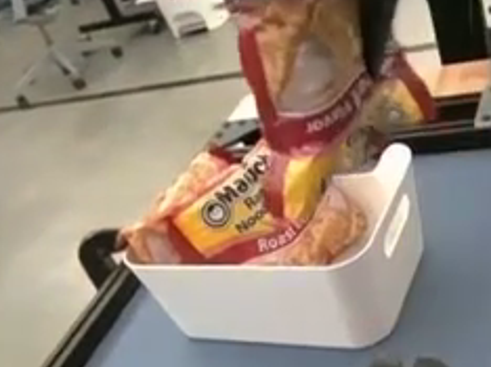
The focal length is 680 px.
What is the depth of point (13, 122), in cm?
372.2
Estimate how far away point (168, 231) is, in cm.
47.1
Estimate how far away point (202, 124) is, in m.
2.97
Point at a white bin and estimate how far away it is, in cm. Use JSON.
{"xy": [328, 305], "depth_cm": 43.7}
